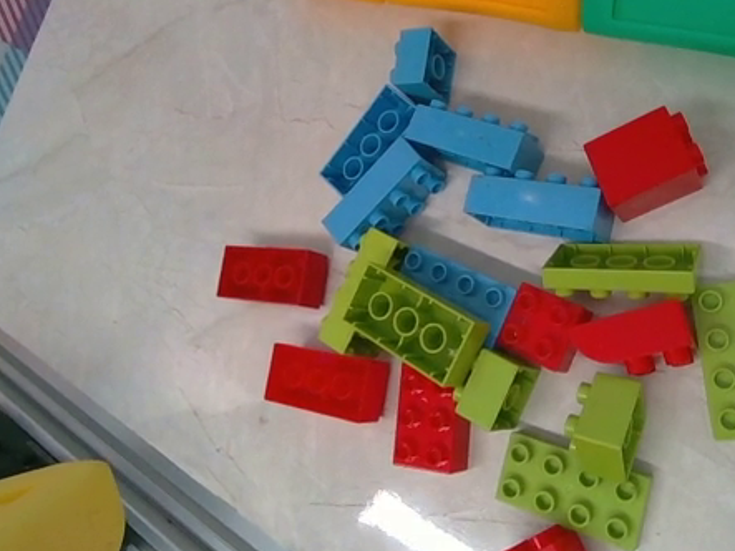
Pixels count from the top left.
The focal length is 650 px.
the red lego at x=646, y=161 width, estimated: 4.4 cm
depth to the red lego at x=646, y=161: 27.6 cm
